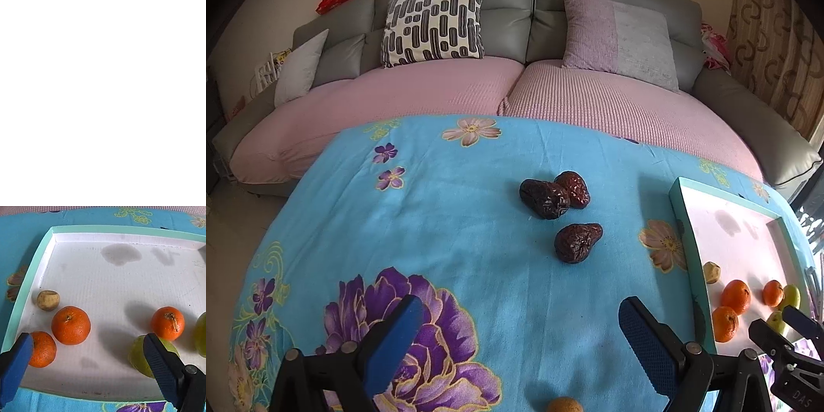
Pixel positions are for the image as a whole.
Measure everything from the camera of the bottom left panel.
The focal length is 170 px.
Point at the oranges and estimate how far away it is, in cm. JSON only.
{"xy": [70, 325], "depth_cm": 15.2}
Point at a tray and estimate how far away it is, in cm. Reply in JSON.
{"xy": [21, 299], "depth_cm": 18.2}
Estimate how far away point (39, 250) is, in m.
0.227
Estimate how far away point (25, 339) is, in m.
0.101
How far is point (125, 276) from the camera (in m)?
0.220
